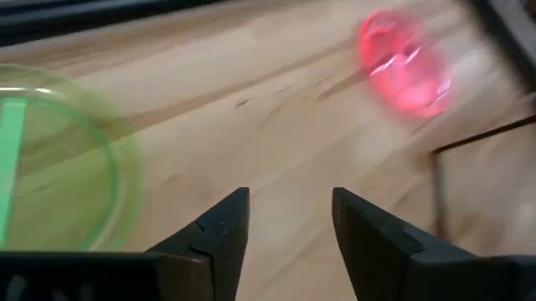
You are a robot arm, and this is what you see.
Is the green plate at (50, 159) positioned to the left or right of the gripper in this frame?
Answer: left
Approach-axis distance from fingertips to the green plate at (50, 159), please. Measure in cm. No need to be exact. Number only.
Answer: 8
